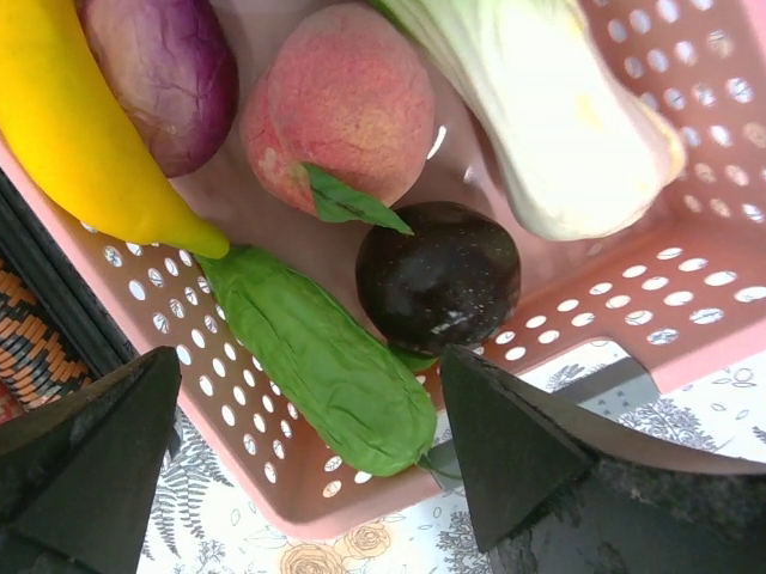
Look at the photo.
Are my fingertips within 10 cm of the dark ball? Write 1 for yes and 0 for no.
1

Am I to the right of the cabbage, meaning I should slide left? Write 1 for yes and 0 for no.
0

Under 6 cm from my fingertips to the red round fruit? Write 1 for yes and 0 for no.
0

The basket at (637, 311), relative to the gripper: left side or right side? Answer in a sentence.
The lateral correction needed for the basket is to the right.

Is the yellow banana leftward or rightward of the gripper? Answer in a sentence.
Relative to my fingers, the yellow banana is on my left.

